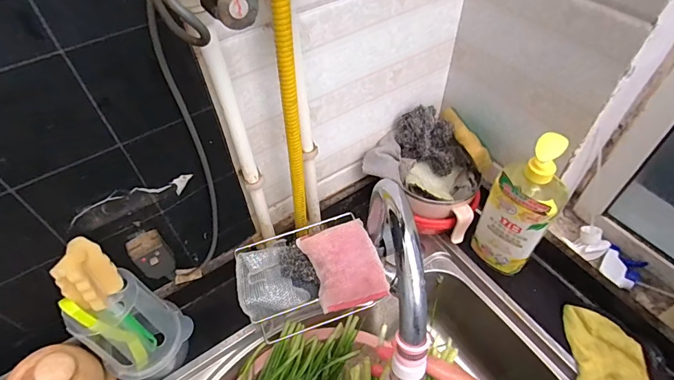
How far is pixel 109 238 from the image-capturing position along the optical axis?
490 mm

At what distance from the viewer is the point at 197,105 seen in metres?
0.454

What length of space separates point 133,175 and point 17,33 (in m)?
0.183

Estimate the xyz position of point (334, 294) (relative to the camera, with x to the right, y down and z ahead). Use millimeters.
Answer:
(-3, 129, 488)

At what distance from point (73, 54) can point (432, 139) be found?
1.675 ft

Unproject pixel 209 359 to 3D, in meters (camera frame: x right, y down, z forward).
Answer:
(-0.197, 0.262, 0.615)

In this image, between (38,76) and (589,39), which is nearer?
(38,76)

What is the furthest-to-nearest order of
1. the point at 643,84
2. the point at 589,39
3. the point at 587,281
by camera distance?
the point at 587,281
the point at 643,84
the point at 589,39

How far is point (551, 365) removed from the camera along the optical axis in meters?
0.590

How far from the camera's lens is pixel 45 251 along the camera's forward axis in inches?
18.00

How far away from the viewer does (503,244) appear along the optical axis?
2.070 ft

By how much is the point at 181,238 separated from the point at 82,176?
17.3 centimetres

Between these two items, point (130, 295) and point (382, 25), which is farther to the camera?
point (382, 25)

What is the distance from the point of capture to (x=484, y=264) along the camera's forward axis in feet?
2.254

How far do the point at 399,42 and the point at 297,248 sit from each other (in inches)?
13.12

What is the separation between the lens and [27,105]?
359 millimetres

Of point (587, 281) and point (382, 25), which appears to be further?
point (587, 281)

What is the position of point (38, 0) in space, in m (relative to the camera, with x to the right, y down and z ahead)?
(-0.238, -0.151, 0.316)

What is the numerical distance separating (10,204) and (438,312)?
2.253ft

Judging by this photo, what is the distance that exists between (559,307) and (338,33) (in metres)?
0.544

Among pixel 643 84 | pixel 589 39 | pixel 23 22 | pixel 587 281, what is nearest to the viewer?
pixel 23 22

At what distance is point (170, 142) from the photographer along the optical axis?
0.474 m

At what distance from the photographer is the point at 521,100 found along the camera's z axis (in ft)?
1.977
